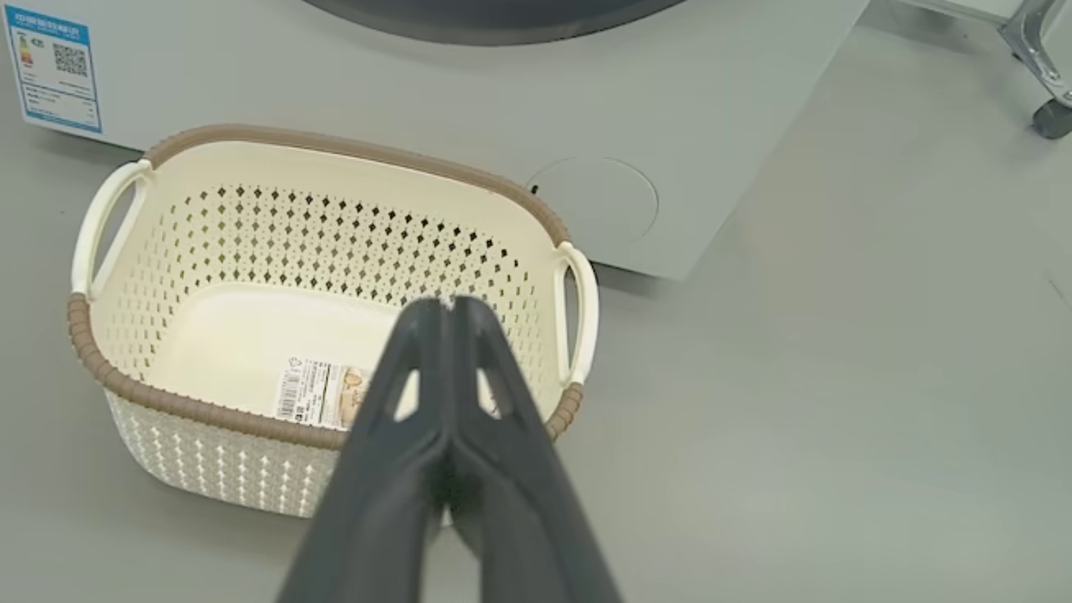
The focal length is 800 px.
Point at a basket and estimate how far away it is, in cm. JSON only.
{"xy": [289, 228], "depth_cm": 60.3}
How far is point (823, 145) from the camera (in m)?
0.964
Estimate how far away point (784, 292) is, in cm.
76.3
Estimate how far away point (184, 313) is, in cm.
59.7
